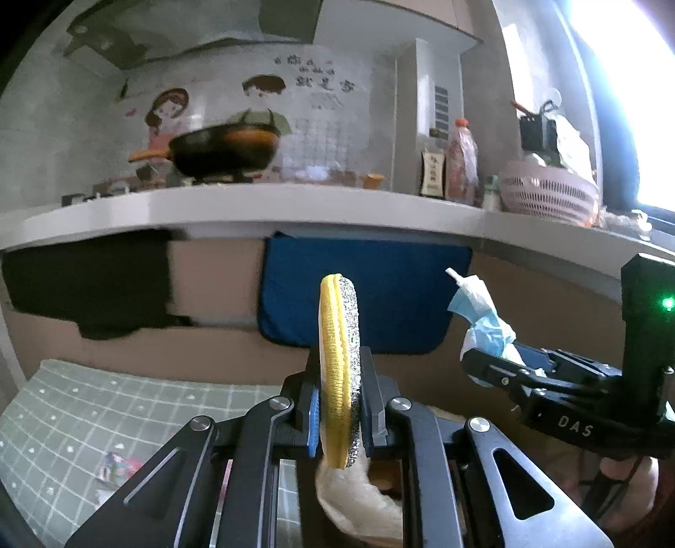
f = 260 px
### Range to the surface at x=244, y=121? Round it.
approx. 77 cm

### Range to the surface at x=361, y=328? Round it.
approx. 45 cm

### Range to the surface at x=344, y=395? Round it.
approx. 8 cm

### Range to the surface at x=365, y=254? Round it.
approx. 41 cm

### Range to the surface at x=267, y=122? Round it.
approx. 79 cm

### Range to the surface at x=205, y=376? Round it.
approx. 42 cm

